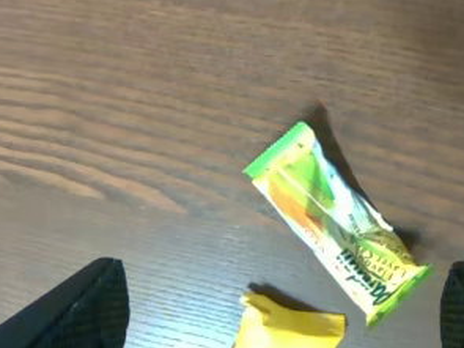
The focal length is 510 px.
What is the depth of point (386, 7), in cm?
34.9
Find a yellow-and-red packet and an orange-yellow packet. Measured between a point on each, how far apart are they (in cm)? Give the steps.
Yellow-and-red packet: at (331, 216), depth ≈ 30.7 cm
Orange-yellow packet: at (288, 339), depth ≈ 29.3 cm
Difference in the image plane ≈ 7.2 cm
Depth difference = 30.7 - 29.3 = 1.4 cm
Total distance = √(difference in the image plane² + depth difference²) = √(7.2² + 1.4²) = 7.3 cm
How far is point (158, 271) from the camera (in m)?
0.34
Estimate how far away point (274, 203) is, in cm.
32.0
